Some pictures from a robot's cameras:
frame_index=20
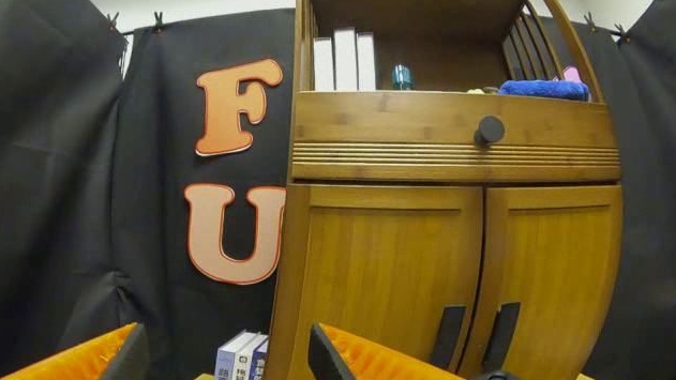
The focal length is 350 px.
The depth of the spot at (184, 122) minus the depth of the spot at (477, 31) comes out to 6in.
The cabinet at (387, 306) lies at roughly 18in from the camera.
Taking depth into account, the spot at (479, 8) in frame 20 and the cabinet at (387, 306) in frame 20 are 32in apart.
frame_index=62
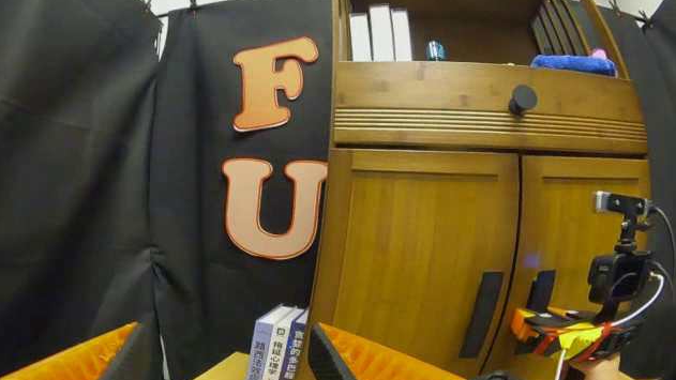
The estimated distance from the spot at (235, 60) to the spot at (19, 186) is 32in.
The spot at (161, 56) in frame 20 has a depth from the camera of 41in.
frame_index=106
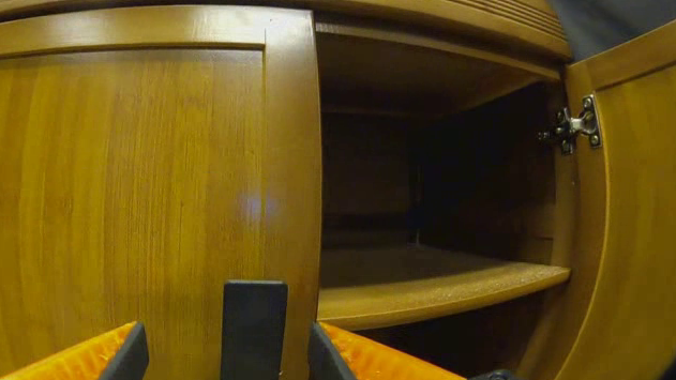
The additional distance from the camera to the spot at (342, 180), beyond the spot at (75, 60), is 15in.
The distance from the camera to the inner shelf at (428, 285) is 11in.
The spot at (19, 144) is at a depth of 5in.
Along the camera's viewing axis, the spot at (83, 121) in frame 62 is 28in out.
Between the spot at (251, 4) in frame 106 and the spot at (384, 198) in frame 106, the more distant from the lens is the spot at (384, 198) in frame 106.
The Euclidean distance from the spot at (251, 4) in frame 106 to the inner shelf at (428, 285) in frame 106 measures 11in.
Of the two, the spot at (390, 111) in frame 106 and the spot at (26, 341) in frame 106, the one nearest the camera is the spot at (26, 341) in frame 106.
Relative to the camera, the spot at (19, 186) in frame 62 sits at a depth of 20in.
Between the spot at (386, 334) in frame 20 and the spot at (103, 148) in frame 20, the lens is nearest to the spot at (386, 334) in frame 20.
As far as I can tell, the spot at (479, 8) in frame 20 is 29in from the camera.
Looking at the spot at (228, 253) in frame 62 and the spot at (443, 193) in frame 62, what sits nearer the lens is the spot at (443, 193) in frame 62.
